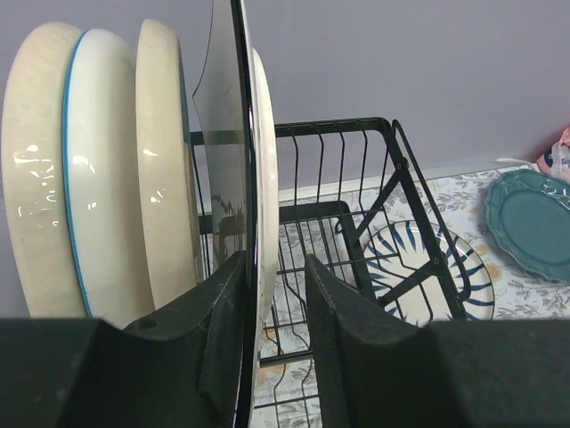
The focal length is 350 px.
Need to know if point (449, 131) is further from the camera than the round cream plate seen at (36, 170).

yes

I'd like the distance from the camera to point (21, 162). Report lengths in inches. Tell me briefly.

Approximately 4.9 in.

Say which is more distant from the camera: point (175, 335) or point (41, 106). Answer in a sentence.

Point (41, 106) is farther.

In this picture, how far from the camera is point (434, 361) (inches)? Tell me briefly.

Estimated at 1.2 in.

Relative to the camera, is point (393, 362) nearer than point (454, 55)?

yes

If you stretched a string from the round cream plate seen at (36, 170) straight to point (21, 162), how long would it be (inches)? Tell me briefly.

Close to 0.2 in.

